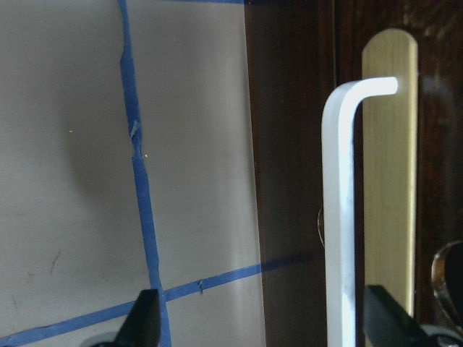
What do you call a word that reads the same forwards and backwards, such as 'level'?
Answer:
A palindrome
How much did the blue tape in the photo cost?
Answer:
The photo can't tell.
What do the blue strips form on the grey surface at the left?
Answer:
They form crossing lines that divide the surface into sections.
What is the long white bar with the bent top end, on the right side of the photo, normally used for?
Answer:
It is a handle, normally gripped to pull something open.
The pale bar handle seen at column 340, row 217 — how much sideways and how much up or down to line up? A rough figure will do.
Answer:
4cm right and 4cm up
